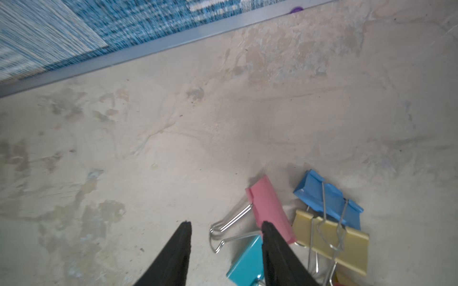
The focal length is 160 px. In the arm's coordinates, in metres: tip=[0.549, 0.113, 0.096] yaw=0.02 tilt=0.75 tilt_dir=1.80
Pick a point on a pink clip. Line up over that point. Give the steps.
Pink clip: at (270, 210)
Spot straight below the gripper: (240, 215)
Offset right in the picture ≈ 0.028 m
Offset up in the picture ≈ 0.007 m
Picture right, in the arm's axes = (cos(yaw), sin(yaw)) = (cos(0.02), sin(0.02)) = (1.000, 0.020)
Picture up, in the arm's axes = (-sin(yaw), cos(yaw)) = (-0.020, 1.000)
Move = offset right · picture right + offset up · picture up = 0.028 · (1.000, 0.020) + 0.007 · (-0.020, 1.000) = (0.028, 0.008) m
Goal = tip + move = (0.549, 0.113) + (0.028, 0.008) = (0.577, 0.121) m
Distance to move = √(0.028² + 0.008²) = 0.029 m
Already lined up (within 0.02 m)? 0.029 ≥ 0.02, so no
